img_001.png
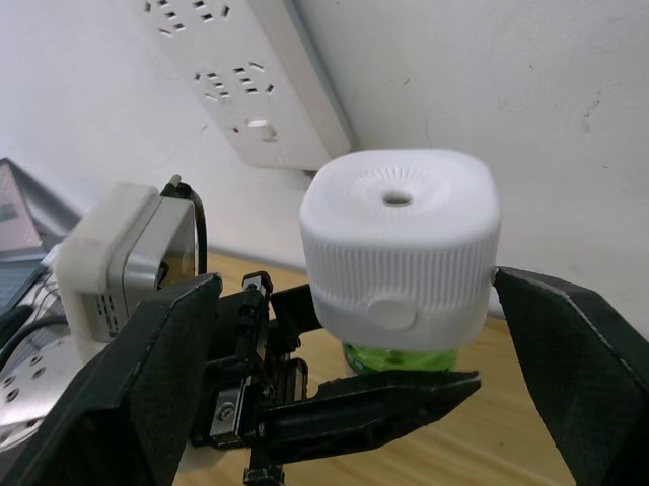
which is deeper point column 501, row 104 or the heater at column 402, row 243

Point column 501, row 104.

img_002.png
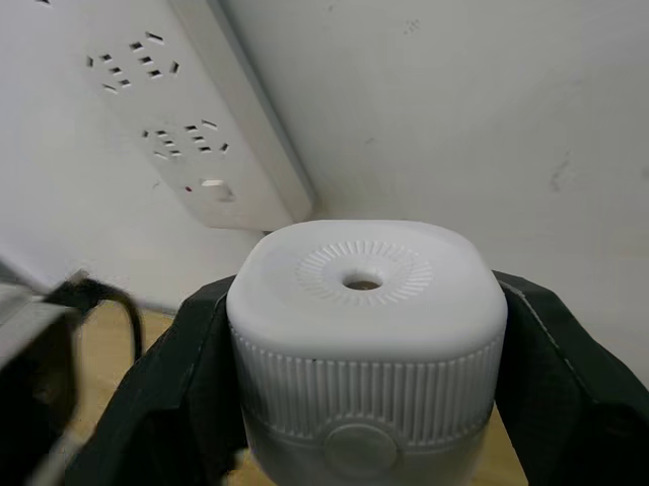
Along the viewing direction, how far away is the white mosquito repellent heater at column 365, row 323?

2.6in.

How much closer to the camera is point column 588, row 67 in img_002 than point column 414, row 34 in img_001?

1.9in.

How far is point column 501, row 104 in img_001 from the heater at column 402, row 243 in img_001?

5.4in.

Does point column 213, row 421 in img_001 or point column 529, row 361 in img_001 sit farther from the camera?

Point column 213, row 421 in img_001.

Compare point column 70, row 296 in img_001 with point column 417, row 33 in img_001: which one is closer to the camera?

Point column 70, row 296 in img_001.

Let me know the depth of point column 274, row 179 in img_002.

8.2in.

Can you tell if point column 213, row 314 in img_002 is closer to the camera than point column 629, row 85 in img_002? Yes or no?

Yes.

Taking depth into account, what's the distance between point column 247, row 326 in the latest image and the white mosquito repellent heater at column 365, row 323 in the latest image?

0.8in.

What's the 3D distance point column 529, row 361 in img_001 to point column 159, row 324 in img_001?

3.0in.

